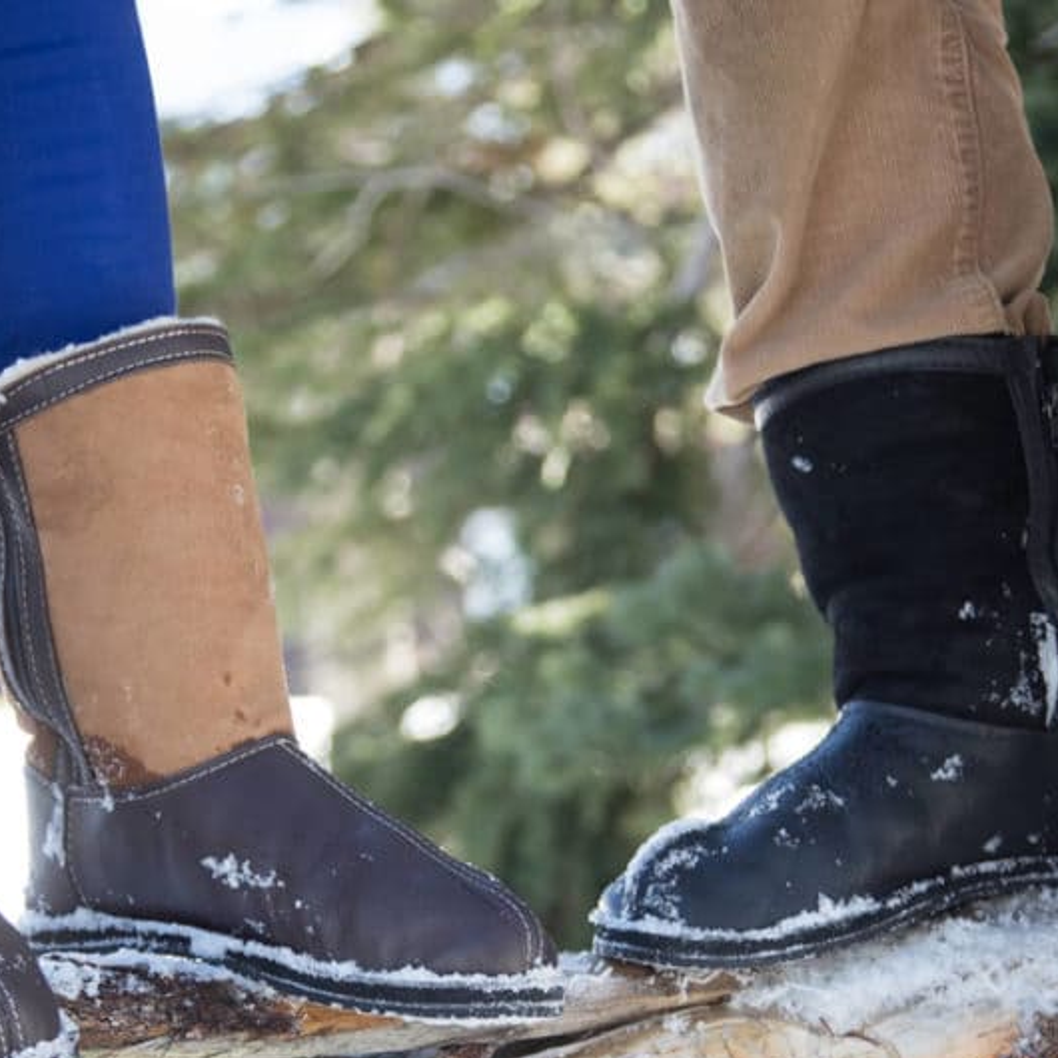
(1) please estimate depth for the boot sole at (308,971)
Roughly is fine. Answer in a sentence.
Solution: I'd say 4 ft.
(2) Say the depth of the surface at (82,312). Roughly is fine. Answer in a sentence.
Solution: Its depth is about 4 ft.
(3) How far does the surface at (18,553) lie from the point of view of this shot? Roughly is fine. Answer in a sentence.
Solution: It's about 4 ft away.
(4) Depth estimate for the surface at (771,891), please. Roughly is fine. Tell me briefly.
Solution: Roughly 5 ft.
